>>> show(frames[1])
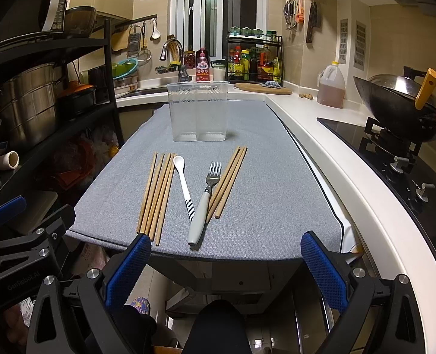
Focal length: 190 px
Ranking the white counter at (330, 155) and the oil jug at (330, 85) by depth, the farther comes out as the oil jug.
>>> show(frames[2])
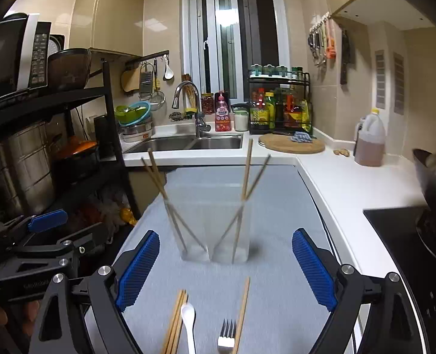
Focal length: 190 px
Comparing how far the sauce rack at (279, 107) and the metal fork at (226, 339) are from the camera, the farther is the sauce rack.
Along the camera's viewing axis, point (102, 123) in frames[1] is 906 mm out.
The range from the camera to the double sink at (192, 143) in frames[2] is 1092 mm.
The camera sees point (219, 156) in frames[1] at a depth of 413 mm.
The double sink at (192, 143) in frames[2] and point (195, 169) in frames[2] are 360 mm apart.
